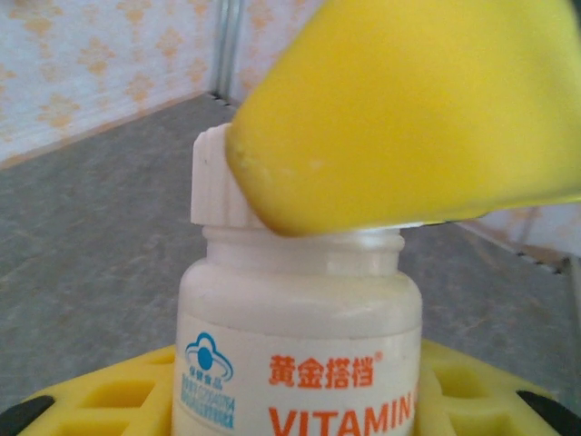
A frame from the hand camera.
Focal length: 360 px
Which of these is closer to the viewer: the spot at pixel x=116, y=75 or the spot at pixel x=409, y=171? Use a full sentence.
Of the spot at pixel x=409, y=171 and the spot at pixel x=116, y=75, the one nearer the lens is the spot at pixel x=409, y=171.
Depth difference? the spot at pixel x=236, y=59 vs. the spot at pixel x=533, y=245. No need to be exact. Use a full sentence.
With the spot at pixel x=533, y=245 set to zero depth, the spot at pixel x=236, y=59 sits at 103 mm.
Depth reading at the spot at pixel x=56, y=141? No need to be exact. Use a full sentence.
Looking through the camera, the spot at pixel x=56, y=141 is about 500 mm away.
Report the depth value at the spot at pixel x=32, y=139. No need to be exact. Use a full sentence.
The camera sees the spot at pixel x=32, y=139 at a depth of 473 mm.
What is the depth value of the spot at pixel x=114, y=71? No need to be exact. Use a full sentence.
The spot at pixel x=114, y=71 is at a depth of 536 mm.
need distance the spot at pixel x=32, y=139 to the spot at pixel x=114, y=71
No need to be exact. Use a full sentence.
The spot at pixel x=32, y=139 and the spot at pixel x=114, y=71 are 155 mm apart.
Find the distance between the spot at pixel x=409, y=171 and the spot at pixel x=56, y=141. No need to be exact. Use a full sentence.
The real-world distance between the spot at pixel x=409, y=171 and the spot at pixel x=56, y=141 is approximately 581 mm.
